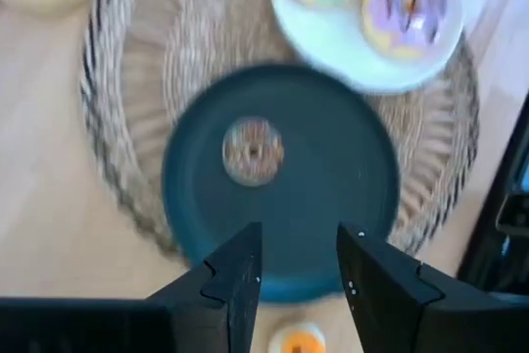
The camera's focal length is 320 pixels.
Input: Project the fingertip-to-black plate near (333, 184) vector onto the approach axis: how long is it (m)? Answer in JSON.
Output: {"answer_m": 0.168}
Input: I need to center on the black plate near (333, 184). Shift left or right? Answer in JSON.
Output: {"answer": "right"}
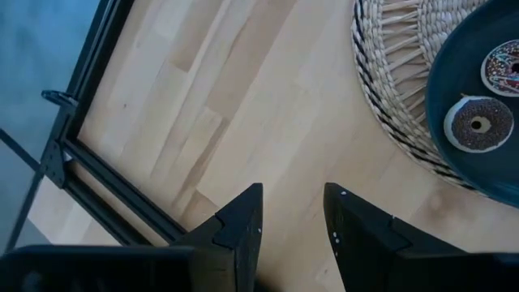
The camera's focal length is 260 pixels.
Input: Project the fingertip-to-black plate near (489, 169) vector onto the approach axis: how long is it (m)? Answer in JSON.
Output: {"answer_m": 0.118}
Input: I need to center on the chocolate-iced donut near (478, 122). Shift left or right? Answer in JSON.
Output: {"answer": "right"}
